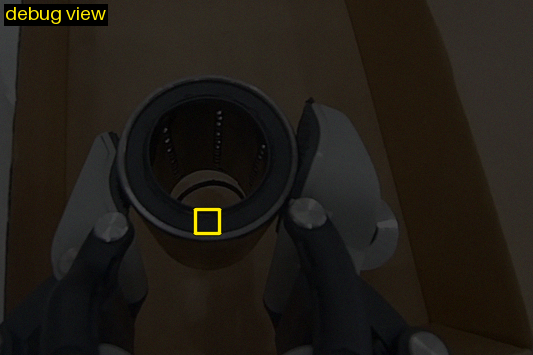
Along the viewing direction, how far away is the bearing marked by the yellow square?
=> Approximately 99 millimetres
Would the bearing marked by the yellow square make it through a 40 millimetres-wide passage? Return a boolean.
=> False
